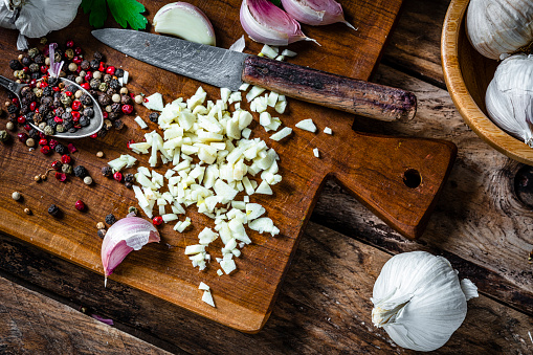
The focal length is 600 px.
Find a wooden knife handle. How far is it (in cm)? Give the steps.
Position in the image: (330, 89)
Edge pixels: (244, 68), (416, 110)
Apparent size = sqrt((416 - 244)**2 + (110 - 68)**2) = 177 px
Real size ~ 10.8 cm
Distance from the camera = focal length * real size / apparent size = 600 * 10.8 / 177 = 36.6 cm
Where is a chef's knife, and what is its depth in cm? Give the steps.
Position in the image: (262, 75)
Edge pixels: (92, 31), (416, 107)
Apparent size = sqrt((416 - 92)**2 + (107 - 31)**2) = 333 px
Real size ~ 20.4 cm
Distance from the camera = focal length * real size / apparent size = 600 * 20.4 / 333 = 36.8 cm
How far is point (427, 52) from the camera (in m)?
0.397
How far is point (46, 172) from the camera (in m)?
0.384
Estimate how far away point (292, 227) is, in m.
0.376
